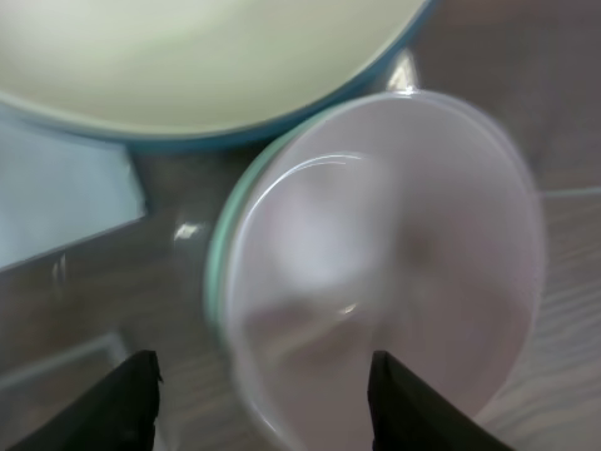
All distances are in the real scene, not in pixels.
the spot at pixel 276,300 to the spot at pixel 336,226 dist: 43 mm
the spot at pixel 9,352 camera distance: 146 mm
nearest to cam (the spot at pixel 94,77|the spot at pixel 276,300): The spot at pixel 94,77
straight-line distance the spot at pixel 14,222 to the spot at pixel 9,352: 51 mm
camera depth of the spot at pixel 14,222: 143 mm
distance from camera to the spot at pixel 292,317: 181 mm
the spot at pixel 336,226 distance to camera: 185 mm
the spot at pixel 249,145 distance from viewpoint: 175 mm
